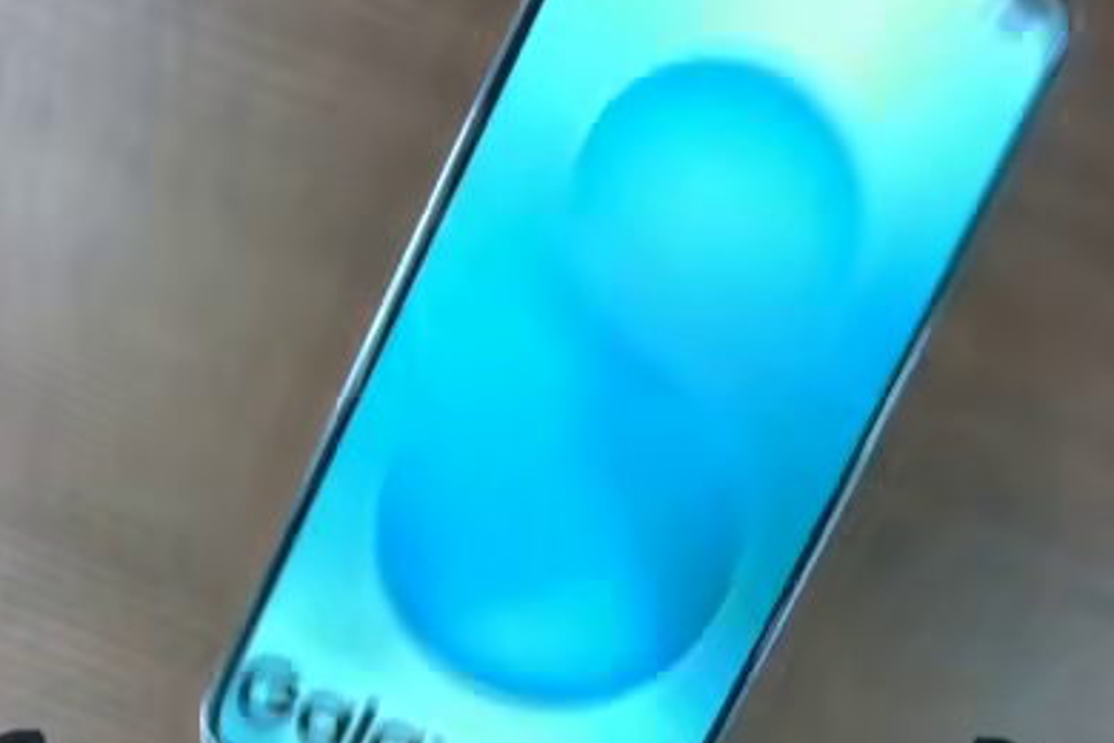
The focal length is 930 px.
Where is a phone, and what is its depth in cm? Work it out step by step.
Location: (758, 101)
Endpoints: (405, 262), (854, 474)
Apparent size = sqrt((854 - 405)^2 + (474 - 262)^2) = 497 px
Real size ≈ 7.1 cm
Depth = focal length * real size / apparent size = 930 * 7.1 / 497 = 13.3 cm
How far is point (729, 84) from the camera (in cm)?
12.4
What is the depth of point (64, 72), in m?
0.124
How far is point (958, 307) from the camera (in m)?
0.140
